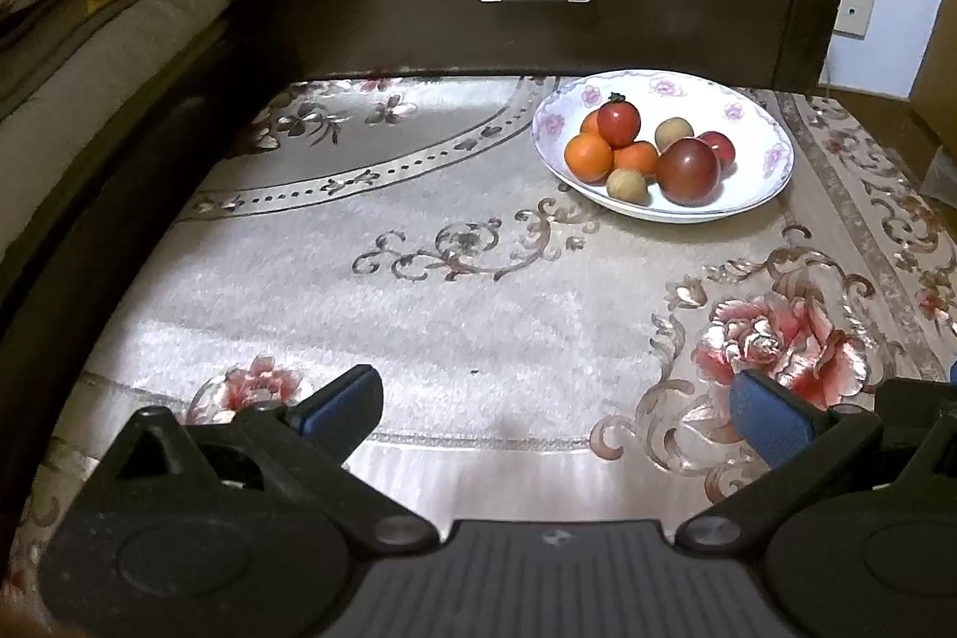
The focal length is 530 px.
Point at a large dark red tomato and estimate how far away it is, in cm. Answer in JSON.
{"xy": [687, 169], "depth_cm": 31.3}
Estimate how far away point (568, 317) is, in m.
0.28
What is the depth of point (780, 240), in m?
0.32
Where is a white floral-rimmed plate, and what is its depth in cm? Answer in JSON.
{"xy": [664, 95], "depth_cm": 40.9}
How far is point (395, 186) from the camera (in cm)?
35.4
